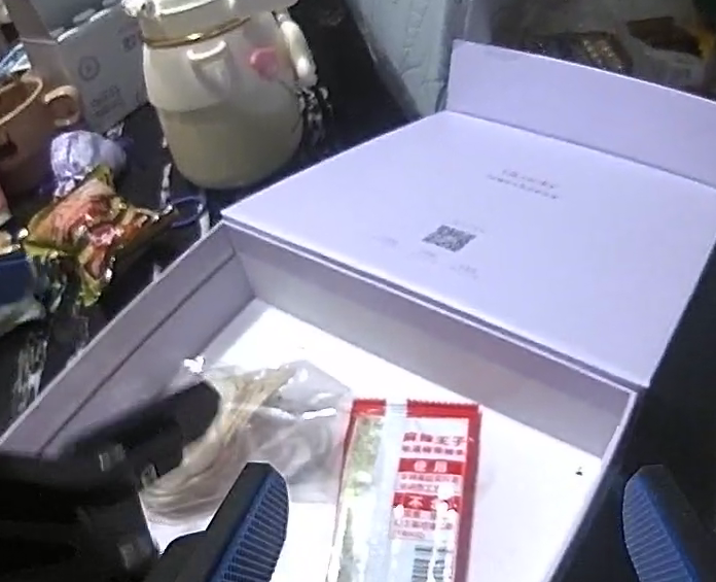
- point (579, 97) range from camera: 38.8 cm
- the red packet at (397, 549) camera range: 23.2 cm
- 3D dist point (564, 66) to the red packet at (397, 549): 31.9 cm
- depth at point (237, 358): 32.5 cm
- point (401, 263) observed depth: 27.7 cm
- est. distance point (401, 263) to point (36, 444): 19.0 cm
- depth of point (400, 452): 26.4 cm
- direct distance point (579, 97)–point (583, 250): 15.6 cm
